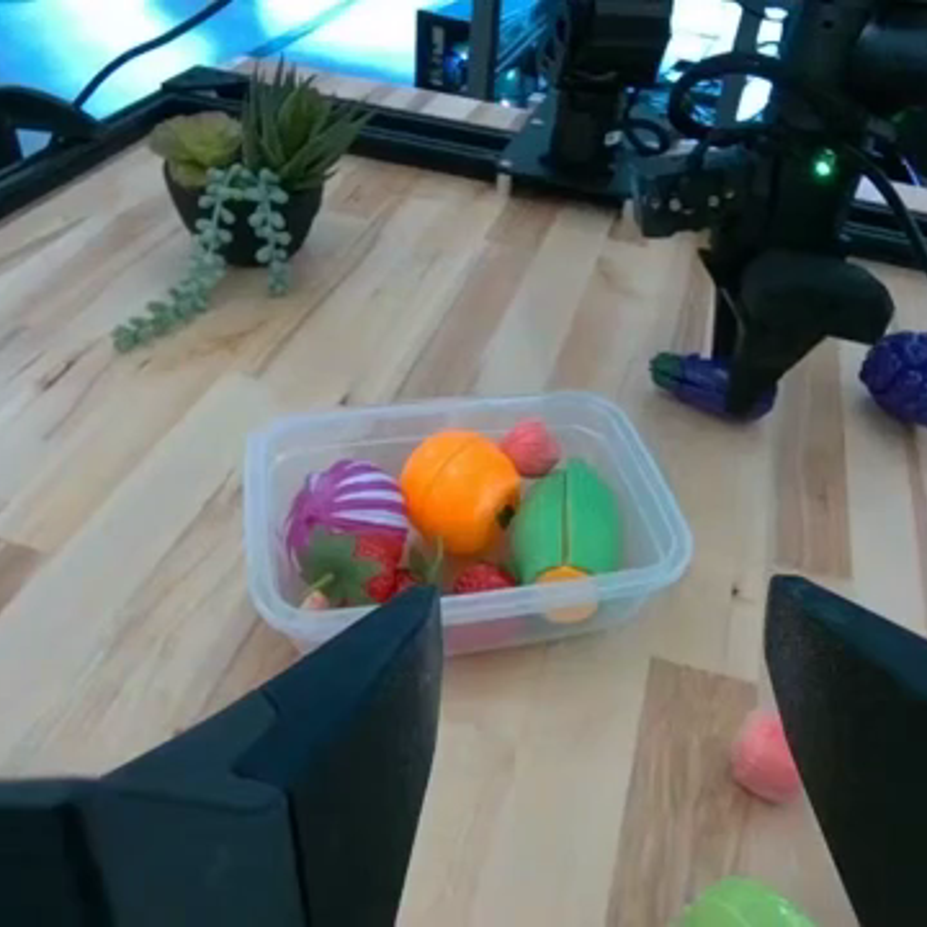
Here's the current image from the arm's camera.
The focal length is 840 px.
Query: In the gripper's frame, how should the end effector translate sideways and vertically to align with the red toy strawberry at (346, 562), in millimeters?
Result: Move the gripper 77mm left and 83mm down.
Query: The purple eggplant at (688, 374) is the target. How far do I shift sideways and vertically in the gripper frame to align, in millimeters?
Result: Go 85mm right and 57mm down.
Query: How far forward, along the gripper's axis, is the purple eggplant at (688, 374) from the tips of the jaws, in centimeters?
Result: Approximately 37.9cm.
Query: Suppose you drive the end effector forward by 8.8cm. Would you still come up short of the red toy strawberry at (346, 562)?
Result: Yes.
